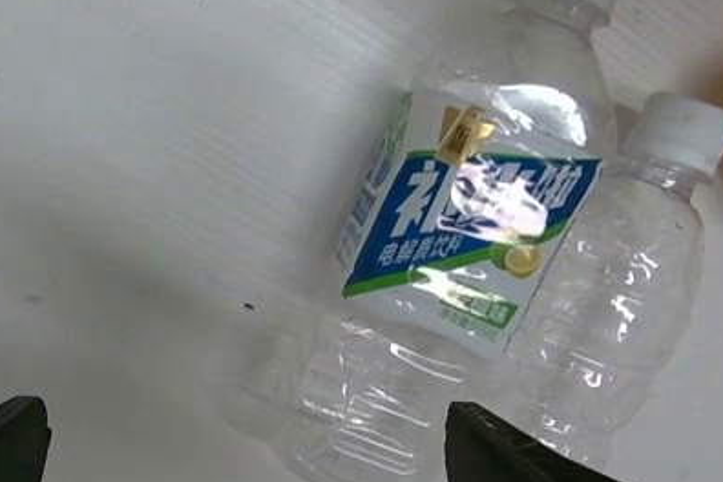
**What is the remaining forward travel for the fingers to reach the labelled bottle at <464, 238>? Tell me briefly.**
Still 8.3 cm.

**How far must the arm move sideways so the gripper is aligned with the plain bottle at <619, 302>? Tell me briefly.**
Something like 12.6 cm right.

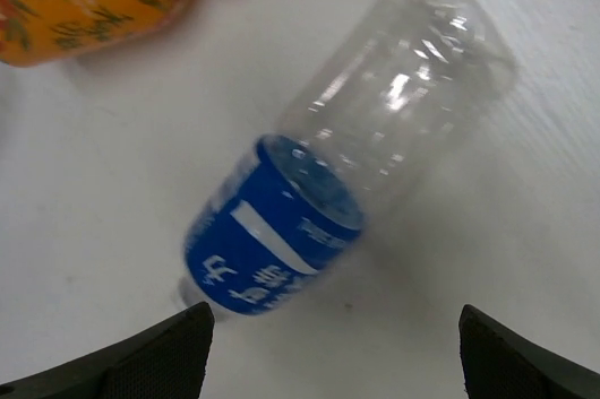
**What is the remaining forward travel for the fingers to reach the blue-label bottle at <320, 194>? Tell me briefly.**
Still 6.1 cm.

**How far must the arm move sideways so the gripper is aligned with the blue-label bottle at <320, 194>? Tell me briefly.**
Something like 0.8 cm left.

